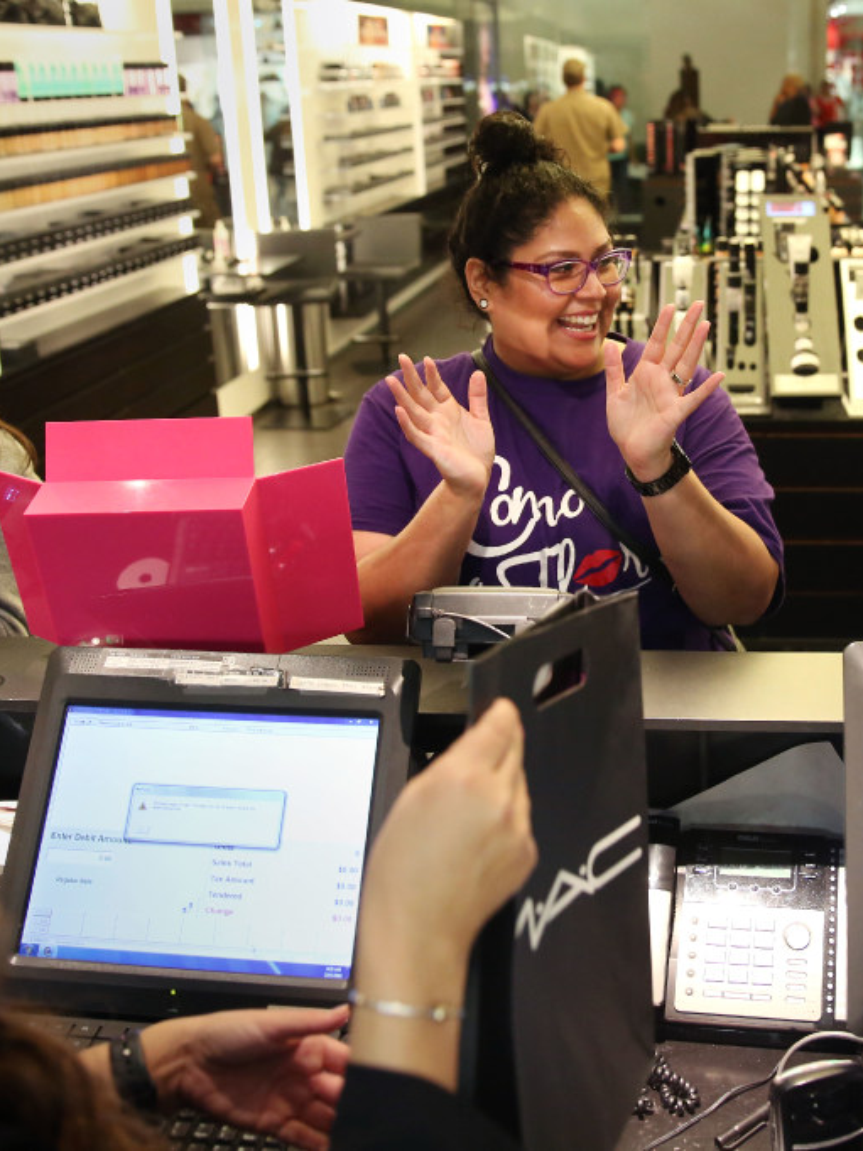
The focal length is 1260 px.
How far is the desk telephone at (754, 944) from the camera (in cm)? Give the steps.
Opposite edges: (754, 833), (754, 1027)
True size across the view ≈ 21.6 cm
Size in pixels = 1027 − 833 = 194 px
Distance = focal length × true size / size in pixels = 1260 × 21.6 / 194 = 140.3 cm
